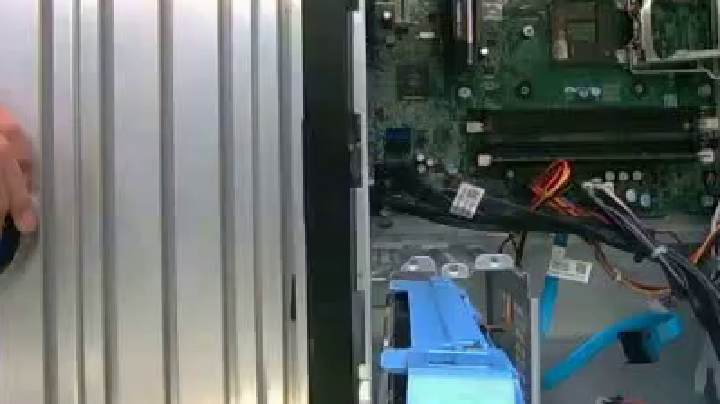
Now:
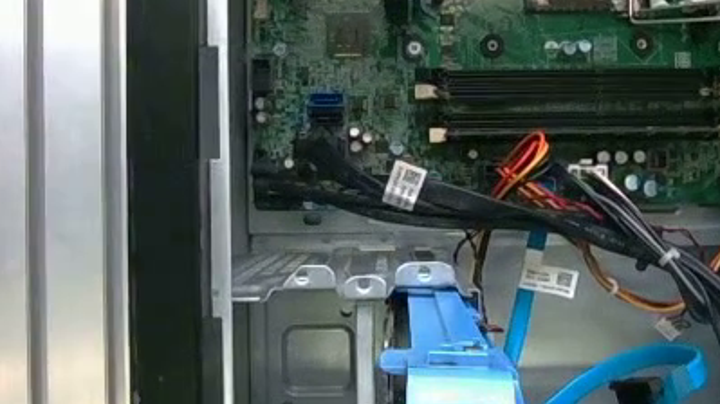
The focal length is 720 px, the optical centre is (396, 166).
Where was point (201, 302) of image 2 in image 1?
[351, 280]
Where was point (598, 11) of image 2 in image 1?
[605, 63]
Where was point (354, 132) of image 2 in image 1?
[420, 157]
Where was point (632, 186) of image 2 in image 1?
[631, 198]
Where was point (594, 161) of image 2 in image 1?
[603, 179]
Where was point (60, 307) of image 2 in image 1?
[187, 292]
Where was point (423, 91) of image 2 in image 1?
[473, 126]
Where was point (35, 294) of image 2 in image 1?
[168, 283]
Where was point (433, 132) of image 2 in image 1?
[481, 158]
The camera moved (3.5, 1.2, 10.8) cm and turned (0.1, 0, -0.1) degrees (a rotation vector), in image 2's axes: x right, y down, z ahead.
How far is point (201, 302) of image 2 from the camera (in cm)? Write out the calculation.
Match in image 1: (351, 280)
Lens distortion: small
Corrected for the turn = (351, 280) rotated by (-0.1, 0, 0.1) degrees = (351, 281)
Shift in x = 351 − 201 = 150 px
Pixels from centre = 351 − 396 = -45 px
Depth = (focal length × move right − pixels from centre × move ahead) ÷ shift = (720 × 3.5 − (-45) × 10.8) ÷ 150 = (2520 − (-486)) ÷ 150 = 3006 ÷ 150 = 20.0 cm
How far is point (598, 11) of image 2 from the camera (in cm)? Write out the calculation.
Match in image 1: (605, 63)
Lens distortion: small
Corrected for the turn = (605, 63) rotated by (-0.1, 0, 0.1) degrees = (605, 65)
Shift in y = 65 − 11 = 54 px
Pixels from centre = 65 − 166 = -101 px
Depth = (focal length × move down − pixels from centre × move ahead) ÷ shift = (720 × 1.2 − (-101) × 10.8) ÷ 54 = (864 − (-1090.8)) ÷ 54 = 1954.8 ÷ 54 = 36.2 cm
